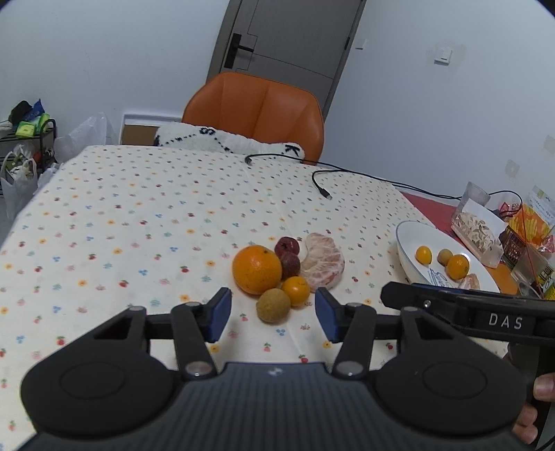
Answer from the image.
**Question:** If this photo were flipped top-to-bottom, on which side would the tissue box at column 477, row 230 appear, left or right?
**Answer:** right

**Question:** Suppose the picture is shown in a mirror. Does the tissue box at column 477, row 230 then appear on the right?
**Answer:** no

